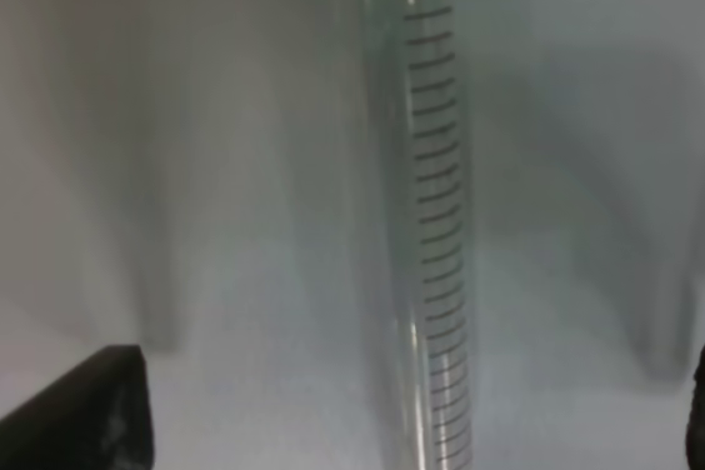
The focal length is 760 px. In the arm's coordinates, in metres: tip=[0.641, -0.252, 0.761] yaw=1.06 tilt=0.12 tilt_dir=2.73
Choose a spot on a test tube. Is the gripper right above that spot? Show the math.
Test tube: at (414, 190)
Where the gripper would land: (409, 346)
Gap right in the image ≈ 0.000 m
Gap up in the image ≈ 0.029 m
Image right, in the arm's axes = (cos(yaw), sin(yaw)) = (cos(1.06), sin(1.06)) = (0.489, 0.872)
Image up, in the arm's axes = (-sin(yaw), cos(yaw)) = (-0.872, 0.489)
Move = gap right × image right + gap up × image up = 0.000 × (0.489, 0.872) + 0.029 × (-0.872, 0.489) = (-0.025, 0.014) m
New position = tip + move = (0.641, -0.252) + (-0.025, 0.014) = (0.616, -0.238) m
Length of the move = √((-0.025)² + 0.014²) = 0.029 m
Lined up (within 0.02 m)? 0.029 ≥ 0.02, so no
